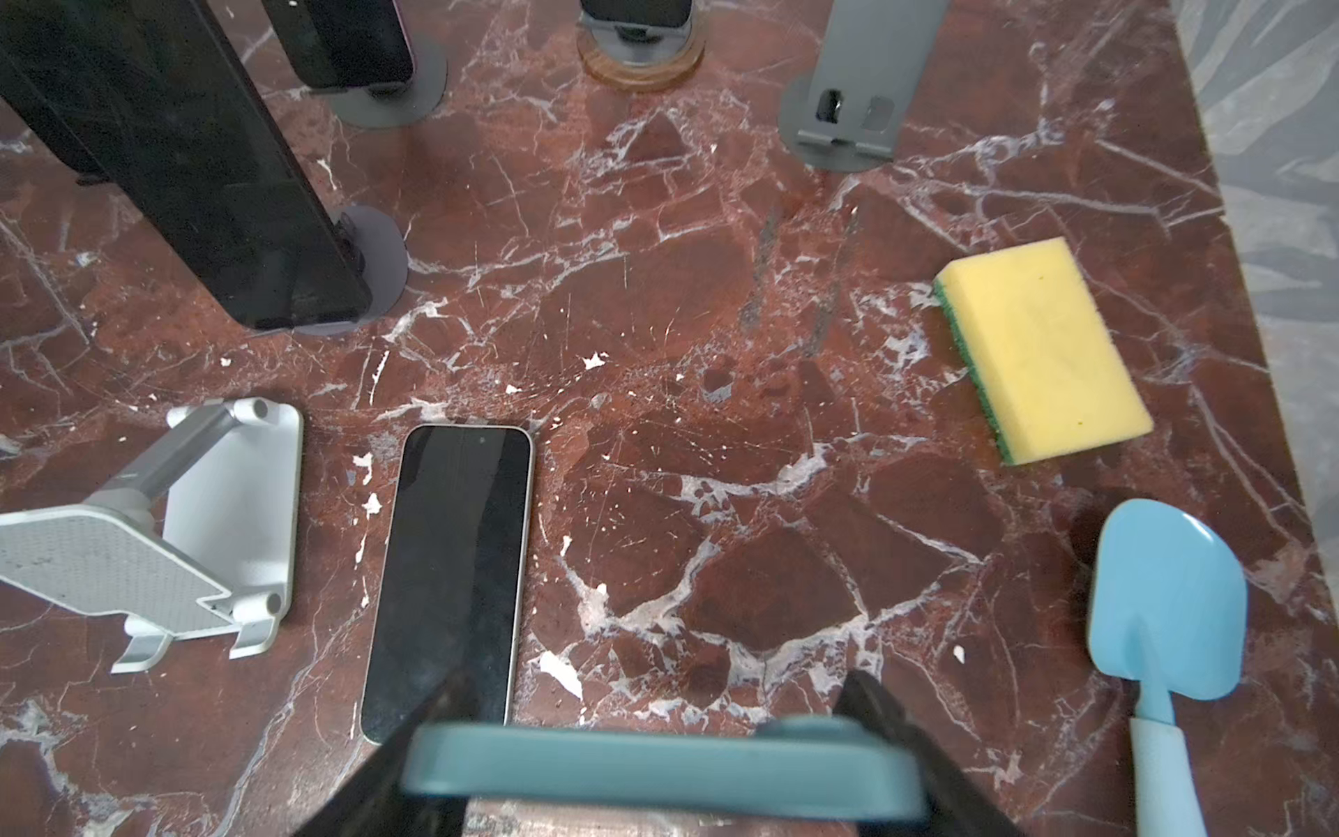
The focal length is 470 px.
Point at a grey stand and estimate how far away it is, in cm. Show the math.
Position in the image: (844, 106)
Endpoints: (818, 60), (913, 95)
Apparent size = √((913 − 818)² + (95 − 60)²) = 101 px
Real size ≈ 5.8 cm
Distance from the camera = focal length × real size / apparent size = 470 × 5.8 / 101 = 27.0 cm
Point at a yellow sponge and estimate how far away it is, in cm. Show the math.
Position in the image: (1062, 402)
Endpoints: (1000, 251), (1082, 449)
Apparent size = √((1082 − 1000)² + (449 − 251)²) = 214 px
Real size ≈ 11.4 cm
Distance from the camera = focal length × real size / apparent size = 470 × 11.4 / 214 = 25.0 cm
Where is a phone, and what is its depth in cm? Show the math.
Position in the image: (448, 605)
Endpoints: (383, 578), (521, 593)
Apparent size = √((521 − 383)² + (593 − 578)²) = 139 px
Real size ≈ 7.1 cm
Distance from the camera = focal length × real size / apparent size = 470 × 7.1 / 139 = 24.0 cm
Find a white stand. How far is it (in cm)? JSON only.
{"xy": [192, 582], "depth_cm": 19.9}
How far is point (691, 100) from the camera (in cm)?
33.4
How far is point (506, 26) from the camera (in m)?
0.351
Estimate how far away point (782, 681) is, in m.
0.238
